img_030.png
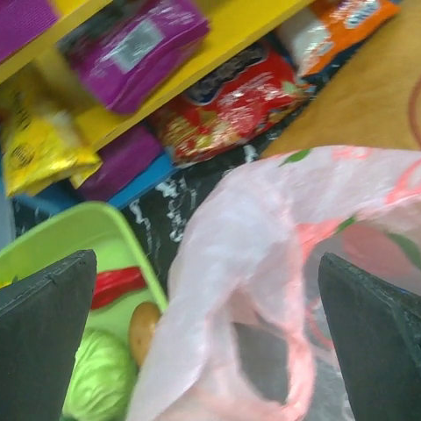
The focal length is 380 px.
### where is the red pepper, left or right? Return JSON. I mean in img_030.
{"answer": "left"}

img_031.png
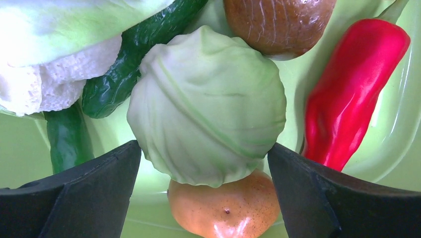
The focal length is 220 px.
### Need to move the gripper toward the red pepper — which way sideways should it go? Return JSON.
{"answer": "right"}

